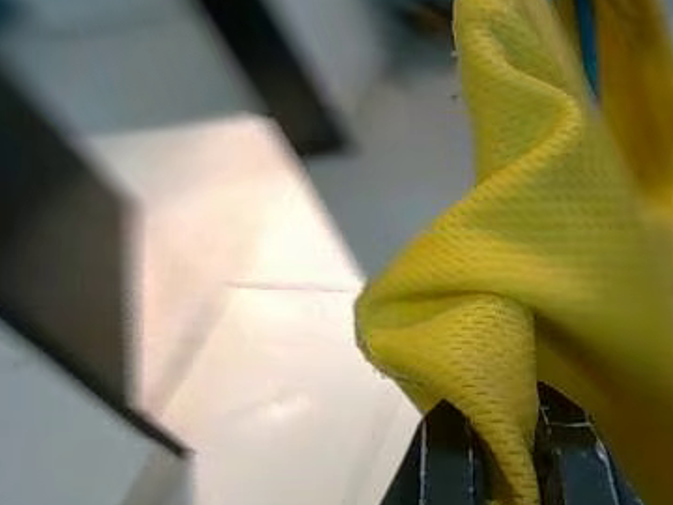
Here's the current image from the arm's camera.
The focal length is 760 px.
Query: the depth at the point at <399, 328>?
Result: 0.10 m
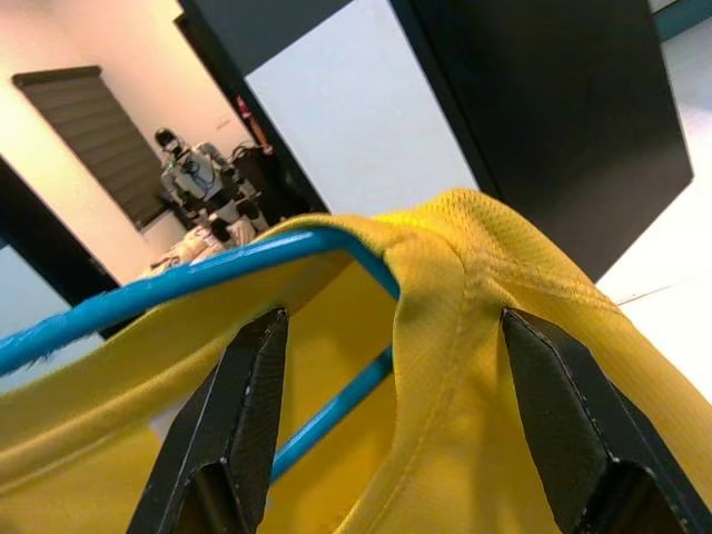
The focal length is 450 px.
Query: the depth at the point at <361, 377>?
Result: 0.11 m
